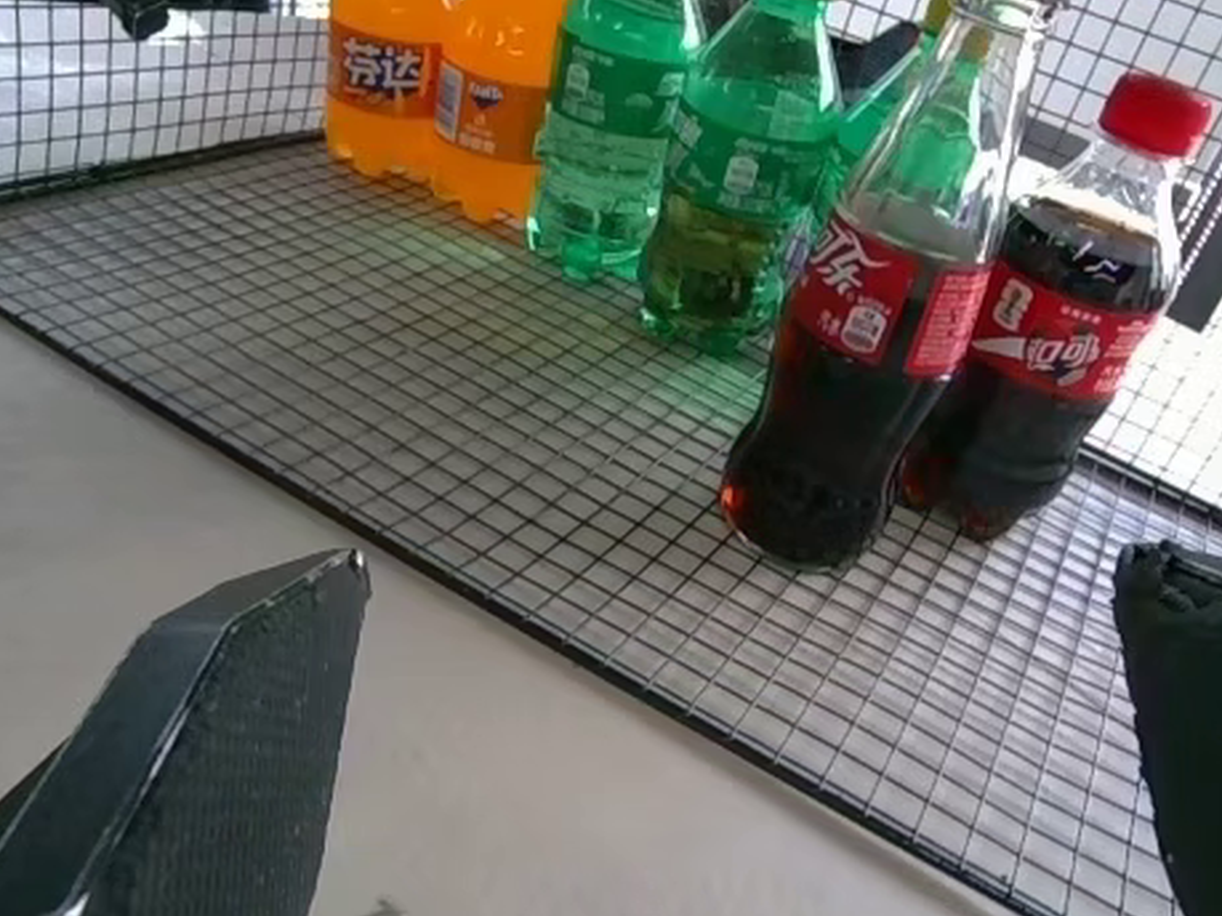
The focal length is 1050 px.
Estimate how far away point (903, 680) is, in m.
0.304
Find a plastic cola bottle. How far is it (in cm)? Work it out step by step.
Location: (1068, 312)
Edge pixels: (973, 539), (1163, 79)
Span in pixels = √((1163 − 973)² + (539 − 79)²) = 498 px
Physical span ≈ 15.8 cm
Distance = focal length × physical span ÷ span in pixels = 1050 × 15.8 ÷ 498 = 33.3 cm
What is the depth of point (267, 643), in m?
0.079
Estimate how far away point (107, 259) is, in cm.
37.6
